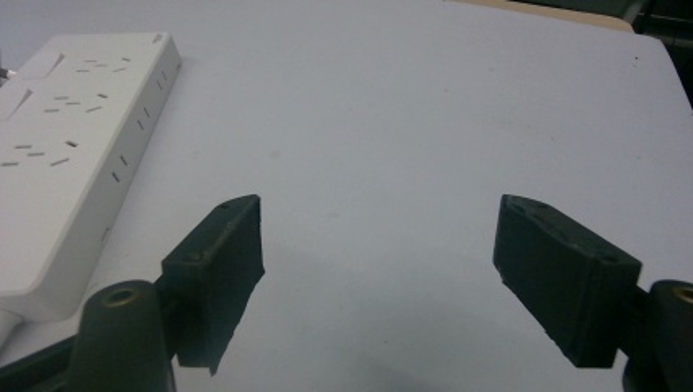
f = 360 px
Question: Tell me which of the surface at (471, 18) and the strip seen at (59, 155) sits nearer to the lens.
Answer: the strip seen at (59, 155)

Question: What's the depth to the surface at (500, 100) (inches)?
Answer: 10.3 inches

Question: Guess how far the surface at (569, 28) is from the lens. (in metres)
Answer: 0.348 metres

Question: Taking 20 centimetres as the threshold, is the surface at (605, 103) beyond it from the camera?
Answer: yep

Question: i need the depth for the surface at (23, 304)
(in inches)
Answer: 5.4 inches

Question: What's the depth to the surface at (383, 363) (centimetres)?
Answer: 13.9 centimetres

